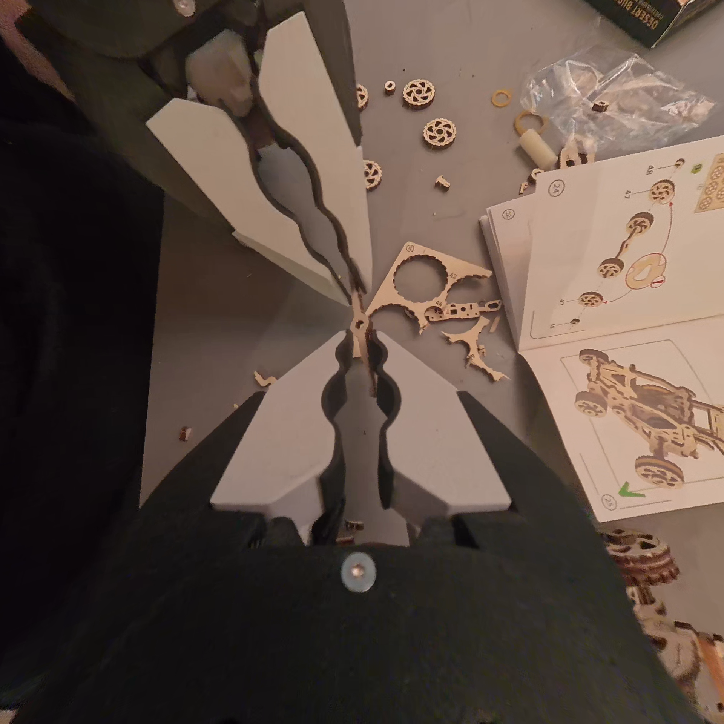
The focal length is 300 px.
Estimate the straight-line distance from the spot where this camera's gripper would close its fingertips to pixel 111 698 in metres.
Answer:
0.132

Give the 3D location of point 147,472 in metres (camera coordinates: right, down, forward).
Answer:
(-0.127, 0.065, 0.180)

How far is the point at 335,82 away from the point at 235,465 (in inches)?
5.22

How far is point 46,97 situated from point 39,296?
112 mm

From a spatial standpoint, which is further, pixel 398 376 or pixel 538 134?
pixel 538 134

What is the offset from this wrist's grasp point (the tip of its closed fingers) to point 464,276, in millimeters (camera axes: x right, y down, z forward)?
(61, -36, 29)

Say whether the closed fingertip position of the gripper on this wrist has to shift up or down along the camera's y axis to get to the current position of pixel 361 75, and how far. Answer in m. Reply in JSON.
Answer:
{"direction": "up", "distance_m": 0.193}

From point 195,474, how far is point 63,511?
14.7cm

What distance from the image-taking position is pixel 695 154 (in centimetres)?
12.7

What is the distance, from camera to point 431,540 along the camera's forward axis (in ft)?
0.186

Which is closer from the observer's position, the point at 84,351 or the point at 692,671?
the point at 692,671

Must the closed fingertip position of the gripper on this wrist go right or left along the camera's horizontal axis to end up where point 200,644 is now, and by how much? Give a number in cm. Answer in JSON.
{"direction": "left", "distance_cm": 2.3}

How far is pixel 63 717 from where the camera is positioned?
1.44 inches

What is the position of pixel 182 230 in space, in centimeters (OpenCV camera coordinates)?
(-12.3, -9.1, 20.9)

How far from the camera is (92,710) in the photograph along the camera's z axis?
0.037 metres

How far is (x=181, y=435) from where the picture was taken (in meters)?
0.179

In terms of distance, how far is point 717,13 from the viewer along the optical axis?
204 mm

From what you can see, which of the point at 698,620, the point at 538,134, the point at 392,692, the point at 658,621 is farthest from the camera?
the point at 538,134

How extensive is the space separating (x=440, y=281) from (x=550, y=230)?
0.061m

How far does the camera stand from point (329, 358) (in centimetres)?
10.9

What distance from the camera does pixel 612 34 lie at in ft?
0.679

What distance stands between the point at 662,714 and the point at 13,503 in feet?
0.706

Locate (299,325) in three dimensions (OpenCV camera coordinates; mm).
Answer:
(-39, -23, 190)

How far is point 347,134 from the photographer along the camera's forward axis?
119 mm

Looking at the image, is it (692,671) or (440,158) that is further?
(440,158)

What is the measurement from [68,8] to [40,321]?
0.429 ft

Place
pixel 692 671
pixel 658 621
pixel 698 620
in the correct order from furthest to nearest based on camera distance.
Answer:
pixel 698 620 → pixel 658 621 → pixel 692 671
